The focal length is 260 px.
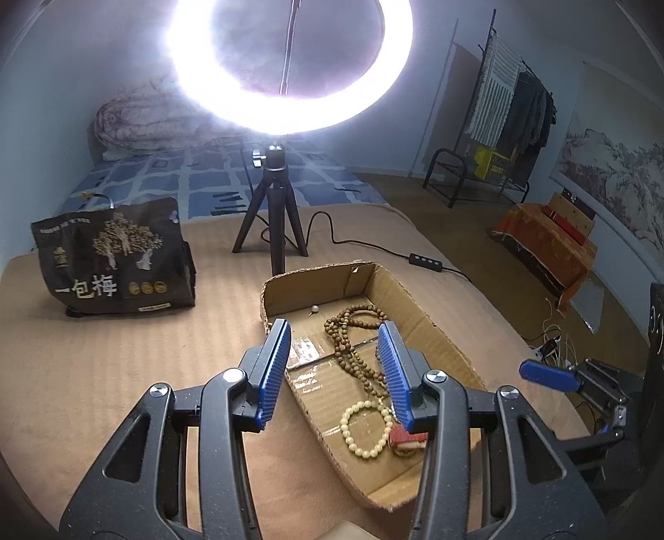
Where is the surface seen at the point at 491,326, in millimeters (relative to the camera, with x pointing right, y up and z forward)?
(278, -113, 379)

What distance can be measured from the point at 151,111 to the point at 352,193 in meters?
0.81

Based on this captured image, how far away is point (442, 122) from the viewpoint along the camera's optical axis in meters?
1.83

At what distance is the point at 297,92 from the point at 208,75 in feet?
0.33

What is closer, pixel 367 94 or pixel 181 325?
pixel 367 94

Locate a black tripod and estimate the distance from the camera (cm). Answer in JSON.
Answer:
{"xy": [272, 219], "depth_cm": 31.2}

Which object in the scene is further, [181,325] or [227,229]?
[227,229]

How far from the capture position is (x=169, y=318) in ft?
0.90

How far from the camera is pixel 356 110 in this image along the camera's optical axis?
254mm

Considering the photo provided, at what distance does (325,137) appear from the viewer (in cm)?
156.9

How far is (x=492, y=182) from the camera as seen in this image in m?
1.88

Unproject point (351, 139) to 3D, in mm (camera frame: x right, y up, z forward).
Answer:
(125, 866, 1651)

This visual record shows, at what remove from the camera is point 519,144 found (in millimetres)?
1555

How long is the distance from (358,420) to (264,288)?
6.80 inches

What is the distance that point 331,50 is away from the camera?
0.20 metres

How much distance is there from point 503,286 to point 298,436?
1.27m

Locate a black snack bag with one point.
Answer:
(111,258)

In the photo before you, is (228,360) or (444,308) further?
(444,308)

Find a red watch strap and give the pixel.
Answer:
(405, 436)

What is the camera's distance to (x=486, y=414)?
0.188 ft

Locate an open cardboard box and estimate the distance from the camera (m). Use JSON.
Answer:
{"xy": [431, 327], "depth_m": 0.281}

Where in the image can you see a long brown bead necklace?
[348, 353]

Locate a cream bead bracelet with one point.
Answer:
[365, 428]
